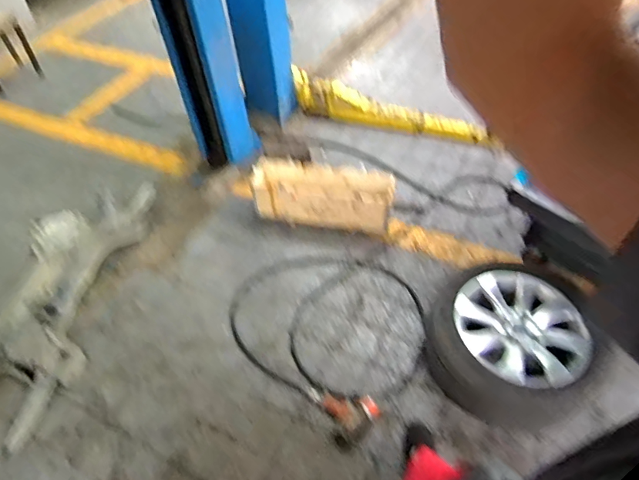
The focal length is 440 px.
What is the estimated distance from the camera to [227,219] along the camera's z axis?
7.474 ft

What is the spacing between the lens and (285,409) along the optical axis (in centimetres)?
160.0

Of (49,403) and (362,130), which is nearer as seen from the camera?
(49,403)

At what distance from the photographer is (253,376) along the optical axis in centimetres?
170.1

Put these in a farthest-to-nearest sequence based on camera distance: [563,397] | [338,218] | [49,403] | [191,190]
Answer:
[191,190] → [338,218] → [49,403] → [563,397]

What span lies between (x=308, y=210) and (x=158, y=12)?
114.1cm

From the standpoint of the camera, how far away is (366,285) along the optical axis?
194.3cm

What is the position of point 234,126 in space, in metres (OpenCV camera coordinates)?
(-0.469, -0.629, 2.456)

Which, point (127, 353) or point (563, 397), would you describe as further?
point (127, 353)

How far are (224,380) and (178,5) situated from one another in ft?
5.342

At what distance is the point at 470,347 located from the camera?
1.513m

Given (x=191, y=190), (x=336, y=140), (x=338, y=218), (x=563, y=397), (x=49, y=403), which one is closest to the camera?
(x=563, y=397)

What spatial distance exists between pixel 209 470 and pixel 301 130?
6.119 ft

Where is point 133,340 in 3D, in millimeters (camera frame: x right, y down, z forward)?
(-771, 417, 1842)

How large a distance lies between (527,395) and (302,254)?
1.082m

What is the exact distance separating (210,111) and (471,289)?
1.586 m

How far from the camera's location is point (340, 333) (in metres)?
1.810

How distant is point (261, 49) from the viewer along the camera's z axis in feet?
8.384

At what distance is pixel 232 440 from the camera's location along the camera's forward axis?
1538mm

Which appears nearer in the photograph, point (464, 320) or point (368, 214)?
point (464, 320)

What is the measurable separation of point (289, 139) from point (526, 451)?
6.412 ft

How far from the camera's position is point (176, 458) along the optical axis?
1.536 metres

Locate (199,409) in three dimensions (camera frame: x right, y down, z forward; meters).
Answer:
(-0.440, 0.619, 1.625)
